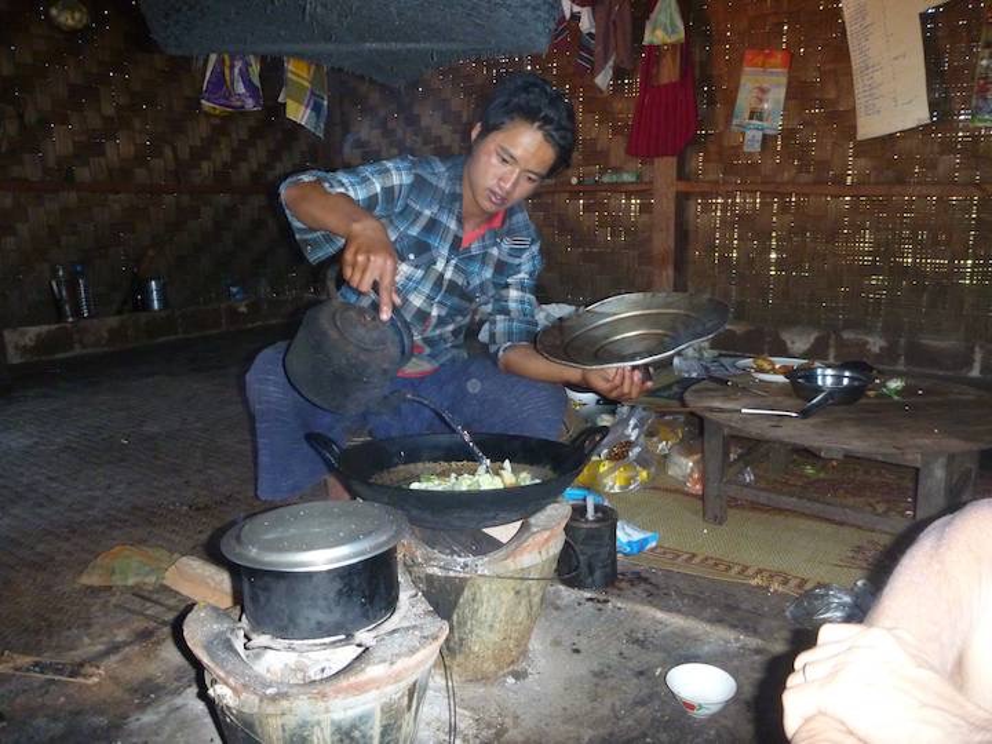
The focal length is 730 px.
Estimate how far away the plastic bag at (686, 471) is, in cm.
335.2
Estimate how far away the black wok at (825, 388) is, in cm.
273.4
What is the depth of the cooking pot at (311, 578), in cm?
134.3
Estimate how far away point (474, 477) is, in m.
1.962
